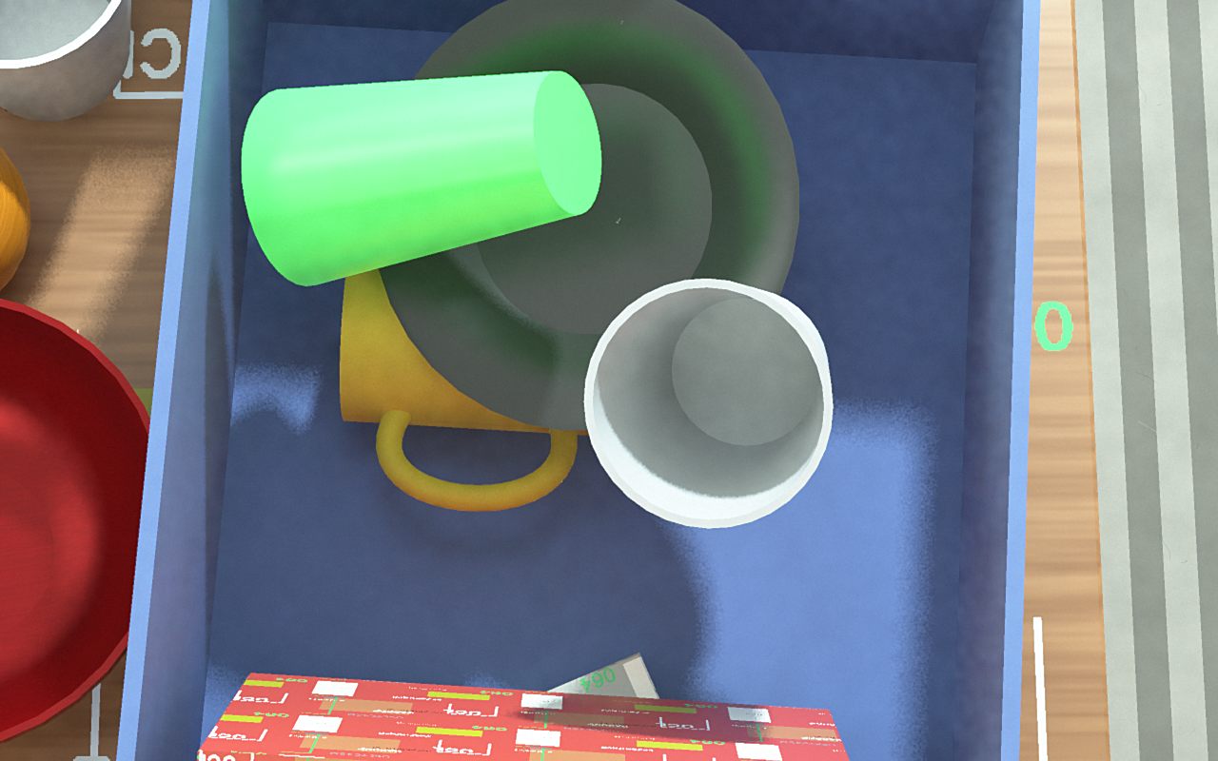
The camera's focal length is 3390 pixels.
How far is it from the cup at [413, 167] over to the spot at pixel [677, 249]? Report lengths in m. Digits only.
0.11
Please report the distance between the lens and the cup at [413, 167]. Report lengths in m. Digits only.
1.19
camera to the spot at pixel [1161, 470] longer than camera to the spot at pixel [677, 249]? Return a boolean.
true
How far into the scene is the spot at pixel [747, 545], counting from the camera? Report lengths in m. Digits only.
1.32
Estimate the distance between the camera and the spot at pixel [1097, 262]. Report lengths in m. Digits only.
2.21
For this image, determine the depth of the spot at pixel [514, 542]. Report lengths in m. Digits only.
1.32
Measure the spot at pixel [992, 268] to the spot at pixel [1161, 470], straight line. Report lengths in m. Digits only.
0.95
